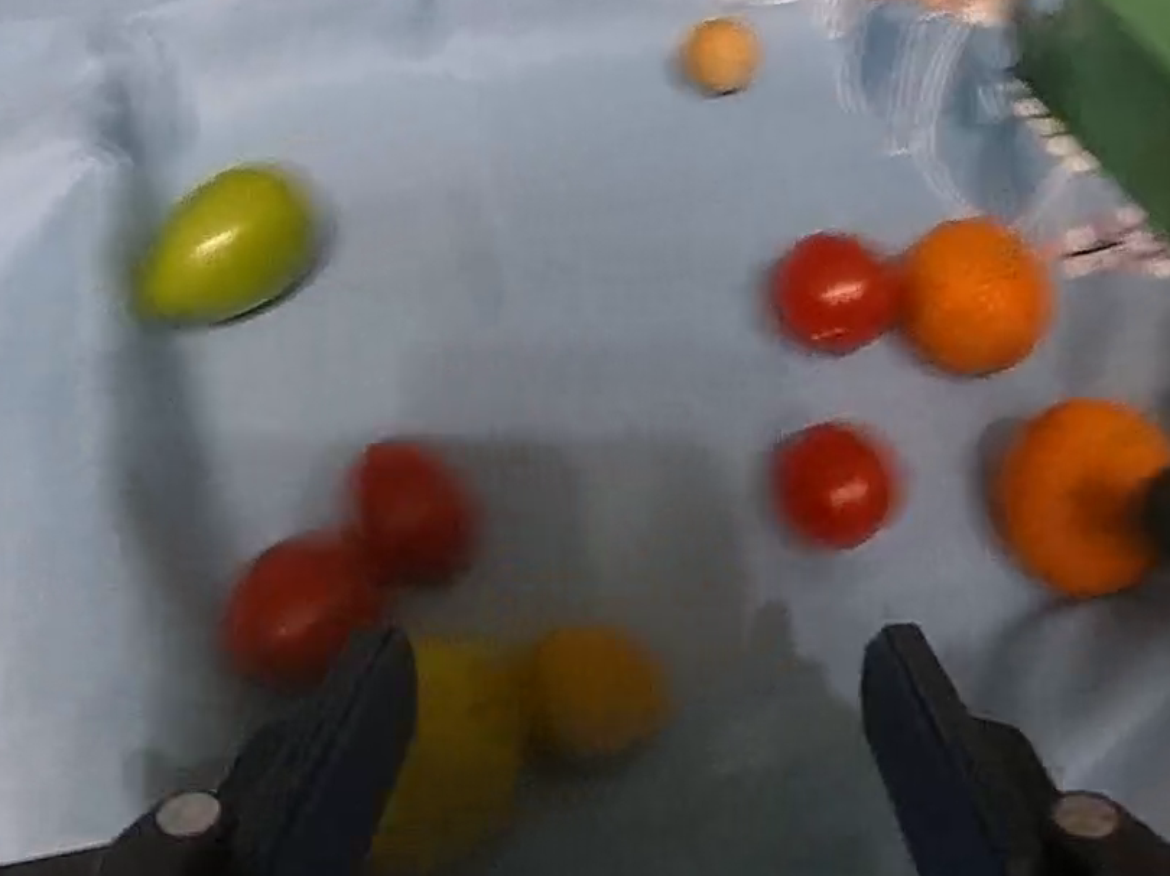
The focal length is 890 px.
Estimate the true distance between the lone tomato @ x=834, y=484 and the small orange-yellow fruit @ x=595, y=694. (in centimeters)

7 centimeters

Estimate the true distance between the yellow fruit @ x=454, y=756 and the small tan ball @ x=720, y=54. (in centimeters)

24 centimeters

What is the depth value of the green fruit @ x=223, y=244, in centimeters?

18 centimeters

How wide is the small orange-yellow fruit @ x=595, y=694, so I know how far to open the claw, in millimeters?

24 millimeters

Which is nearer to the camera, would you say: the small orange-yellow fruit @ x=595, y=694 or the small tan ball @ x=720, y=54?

the small orange-yellow fruit

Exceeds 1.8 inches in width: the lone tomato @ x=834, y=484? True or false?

false

